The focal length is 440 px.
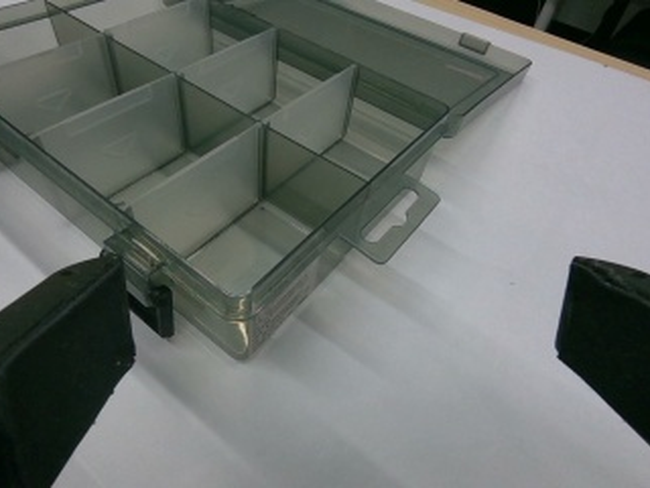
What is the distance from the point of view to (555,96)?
11.31 inches

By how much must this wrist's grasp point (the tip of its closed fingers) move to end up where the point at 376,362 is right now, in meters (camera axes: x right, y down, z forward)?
(0.014, 0.032, 0.040)

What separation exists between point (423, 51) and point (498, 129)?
0.088 m

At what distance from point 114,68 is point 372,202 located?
0.475 ft

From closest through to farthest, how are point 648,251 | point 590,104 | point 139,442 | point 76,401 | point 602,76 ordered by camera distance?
point 76,401
point 139,442
point 648,251
point 590,104
point 602,76

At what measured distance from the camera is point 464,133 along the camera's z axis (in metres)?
0.249

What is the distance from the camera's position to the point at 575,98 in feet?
0.943

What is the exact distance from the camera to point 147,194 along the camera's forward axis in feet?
0.440

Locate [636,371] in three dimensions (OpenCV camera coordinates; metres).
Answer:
(0.053, 0.022, 0.077)

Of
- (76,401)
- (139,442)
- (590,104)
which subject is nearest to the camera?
(76,401)

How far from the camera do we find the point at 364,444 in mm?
134

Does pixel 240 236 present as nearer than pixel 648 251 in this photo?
Yes

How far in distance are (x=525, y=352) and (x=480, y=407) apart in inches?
1.19

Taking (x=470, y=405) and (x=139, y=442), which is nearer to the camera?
(x=139, y=442)

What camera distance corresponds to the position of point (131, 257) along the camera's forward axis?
0.127 m

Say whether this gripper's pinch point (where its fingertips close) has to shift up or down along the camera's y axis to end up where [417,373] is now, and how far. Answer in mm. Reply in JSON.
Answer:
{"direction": "down", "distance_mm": 36}

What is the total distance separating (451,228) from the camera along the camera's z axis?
199 millimetres

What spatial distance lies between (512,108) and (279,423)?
23.3cm

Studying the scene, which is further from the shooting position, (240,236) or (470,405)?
(240,236)

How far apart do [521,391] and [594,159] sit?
0.158 m

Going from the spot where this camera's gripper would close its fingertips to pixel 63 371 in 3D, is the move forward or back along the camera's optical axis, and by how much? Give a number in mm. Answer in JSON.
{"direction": "back", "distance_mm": 53}

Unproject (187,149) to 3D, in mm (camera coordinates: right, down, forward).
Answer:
(-65, -45, 206)

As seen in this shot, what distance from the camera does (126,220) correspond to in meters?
0.123

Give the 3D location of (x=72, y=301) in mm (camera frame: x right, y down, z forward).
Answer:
(-36, 8, 62)

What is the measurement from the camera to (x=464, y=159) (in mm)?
233

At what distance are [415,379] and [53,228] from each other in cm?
15.0

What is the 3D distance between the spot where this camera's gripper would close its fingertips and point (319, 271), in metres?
0.046
